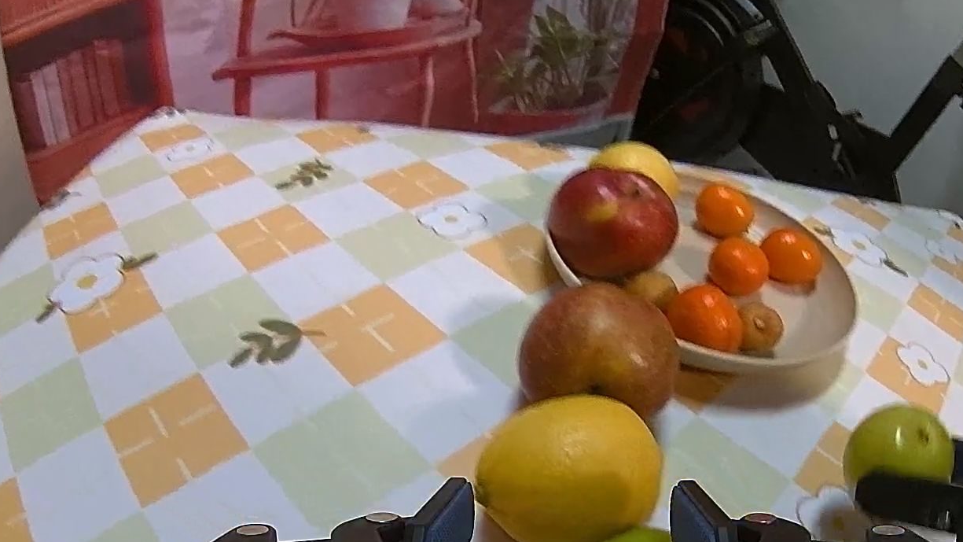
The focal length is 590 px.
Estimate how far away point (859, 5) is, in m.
1.128
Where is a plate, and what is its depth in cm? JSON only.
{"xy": [818, 316], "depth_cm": 33.5}
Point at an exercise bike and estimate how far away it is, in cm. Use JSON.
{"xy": [705, 103], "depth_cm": 127.7}
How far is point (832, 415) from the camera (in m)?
0.285
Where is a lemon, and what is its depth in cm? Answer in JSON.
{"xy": [570, 469], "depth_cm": 17.9}
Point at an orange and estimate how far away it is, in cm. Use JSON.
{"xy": [736, 267], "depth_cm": 32.3}
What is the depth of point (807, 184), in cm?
123.3
